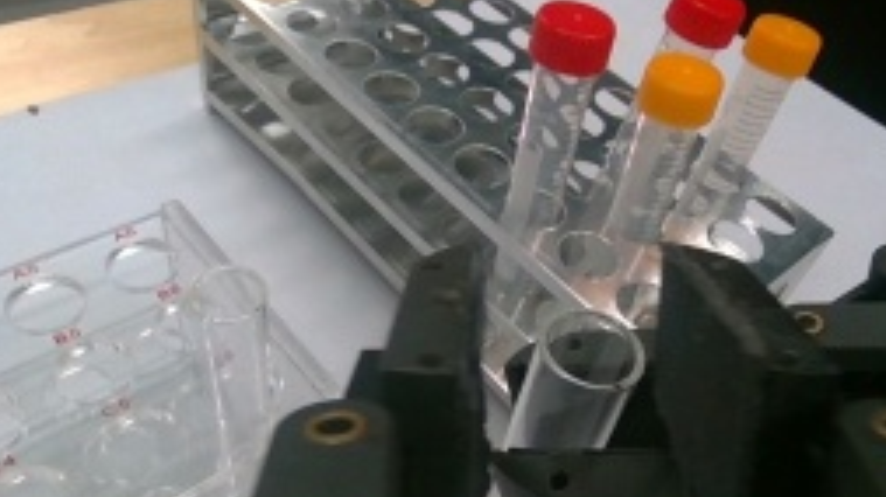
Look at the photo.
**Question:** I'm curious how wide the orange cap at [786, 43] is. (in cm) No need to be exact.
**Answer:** 2 centimetres

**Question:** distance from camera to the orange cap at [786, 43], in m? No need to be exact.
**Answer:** 0.22 metres

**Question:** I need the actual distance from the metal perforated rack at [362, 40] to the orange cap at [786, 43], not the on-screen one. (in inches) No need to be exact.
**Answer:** 6 inches

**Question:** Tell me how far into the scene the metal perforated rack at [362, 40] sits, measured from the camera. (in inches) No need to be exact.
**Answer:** 11 inches

